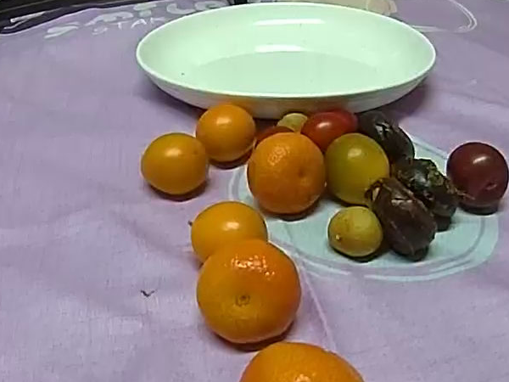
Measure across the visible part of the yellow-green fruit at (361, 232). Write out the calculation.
True span ≈ 2.7 cm
Opposite edges: (327, 232), (382, 232)
Span in the image = 382 - 327 = 55 px
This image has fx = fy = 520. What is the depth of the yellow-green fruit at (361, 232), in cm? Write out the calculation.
Depth = focal length * true span / span in the image = 520 * 2.7 / 55 = 25.5 cm
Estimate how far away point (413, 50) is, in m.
0.42
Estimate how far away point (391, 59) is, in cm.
43.9
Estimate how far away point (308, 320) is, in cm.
22.8
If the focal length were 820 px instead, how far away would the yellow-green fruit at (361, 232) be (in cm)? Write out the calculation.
Depth = focal length * true span / span in the image = 820 * 2.7 / 55 = 40.3 cm
